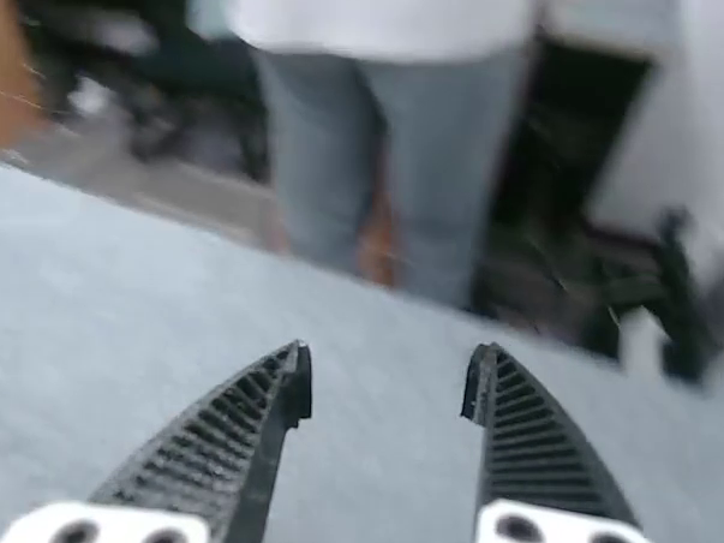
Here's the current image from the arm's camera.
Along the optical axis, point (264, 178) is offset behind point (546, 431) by 164.1 cm.
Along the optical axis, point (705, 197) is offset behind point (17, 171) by 63.7 cm.
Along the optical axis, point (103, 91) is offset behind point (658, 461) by 152.6 cm.
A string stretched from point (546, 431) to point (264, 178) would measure 170.8 cm.
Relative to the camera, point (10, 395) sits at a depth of 44.9 cm.
